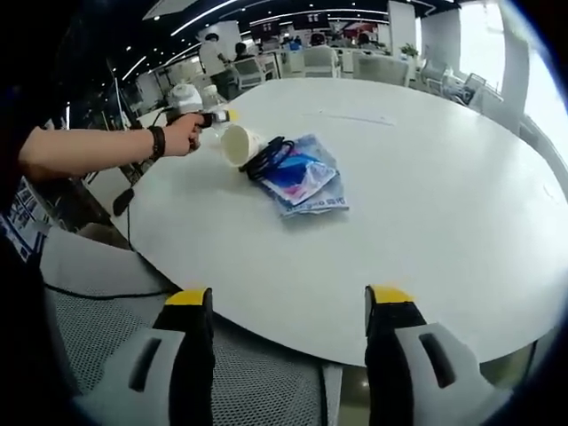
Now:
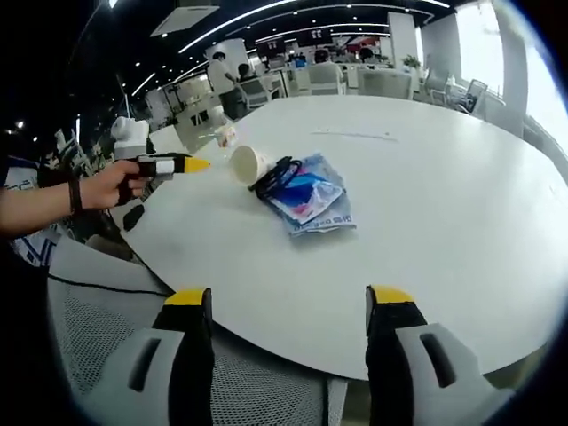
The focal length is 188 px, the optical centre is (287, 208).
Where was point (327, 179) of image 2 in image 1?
[321, 160]
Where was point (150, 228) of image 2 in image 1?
[140, 212]
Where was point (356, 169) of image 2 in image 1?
[350, 151]
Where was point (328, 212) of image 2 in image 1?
[321, 194]
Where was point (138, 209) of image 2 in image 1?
[127, 193]
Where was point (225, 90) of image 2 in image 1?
[217, 72]
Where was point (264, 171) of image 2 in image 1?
[255, 151]
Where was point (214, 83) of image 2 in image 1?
[206, 65]
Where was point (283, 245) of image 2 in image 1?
[275, 226]
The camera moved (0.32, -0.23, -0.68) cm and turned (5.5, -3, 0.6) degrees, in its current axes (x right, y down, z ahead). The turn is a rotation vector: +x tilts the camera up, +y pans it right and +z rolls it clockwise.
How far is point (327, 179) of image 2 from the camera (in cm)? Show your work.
Same point in image 1: (321, 160)
Lens distortion: small
Without the rotation = (321, 160) rotated by (-5.5, 3, -0.6) degrees = (330, 178)
Disparity in x = 330 − 327 = 3 px, too small to triangulate
Estimated depth ≈ 36.3 cm
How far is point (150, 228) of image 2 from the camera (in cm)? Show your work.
Same point in image 1: (140, 212)
Lens distortion: too large to triangulate
Estimated depth ≈ 40.3 cm
